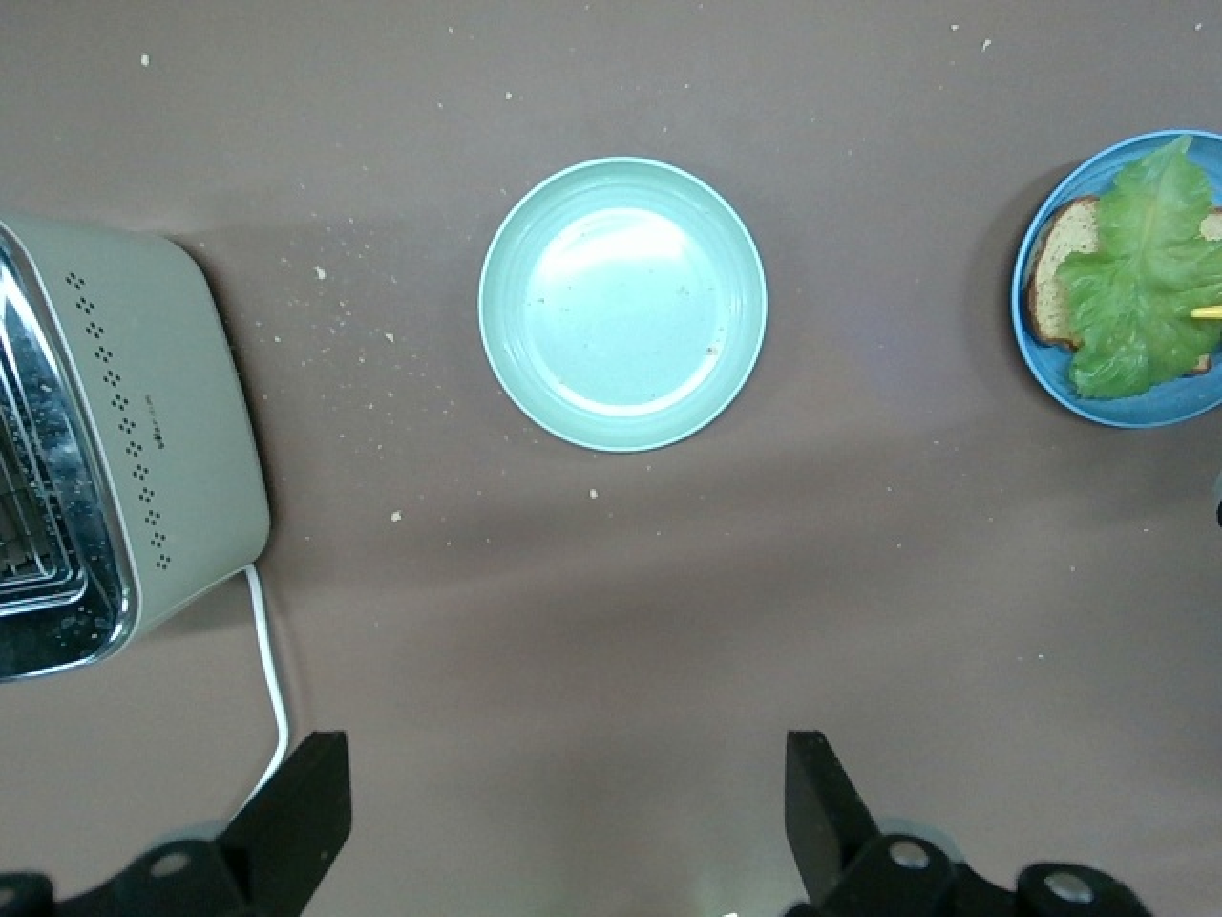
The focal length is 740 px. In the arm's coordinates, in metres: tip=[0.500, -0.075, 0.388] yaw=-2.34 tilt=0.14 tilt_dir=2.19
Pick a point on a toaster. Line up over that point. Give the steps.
Toaster: pixel (117, 442)
Going straight down, the gripper lands at: (615, 432)
Offset right in the picture: about -0.262 m
Offset up in the picture: about 0.028 m
Picture right, in the arm's axes = (cos(yaw), sin(yaw)) = (cos(-2.34), sin(-2.34)) = (-0.696, -0.718)
Picture up, in the arm's axes = (-sin(yaw), cos(yaw)) = (0.718, -0.696)
Move = offset right * picture right + offset up * picture up = -0.262 * (-0.696, -0.718) + 0.028 * (0.718, -0.696) = (0.202, 0.169) m
Goal = tip + move = (0.500, -0.075) + (0.202, 0.169) = (0.702, 0.094) m
Length of the move = sqrt(0.202^2 + 0.169^2) = 0.263 m
Already lined up (within 0.02 m)? 0.263 >= 0.02, so no
